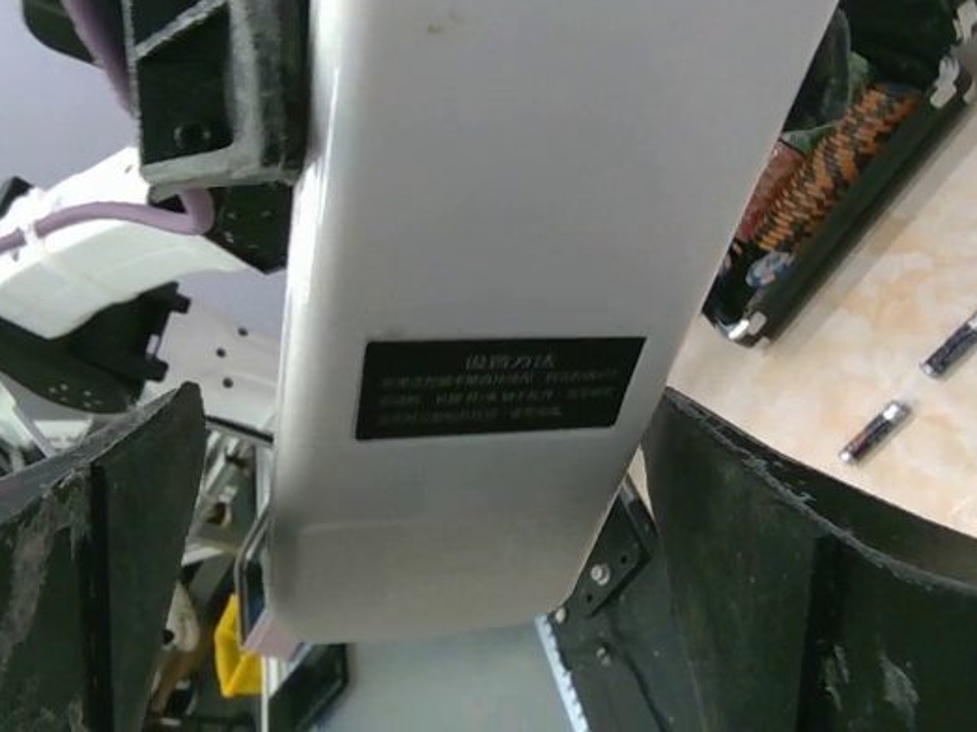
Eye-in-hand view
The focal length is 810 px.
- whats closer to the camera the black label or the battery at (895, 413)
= black label
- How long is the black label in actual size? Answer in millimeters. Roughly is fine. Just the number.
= 35
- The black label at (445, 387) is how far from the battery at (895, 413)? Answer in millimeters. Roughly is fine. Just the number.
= 421
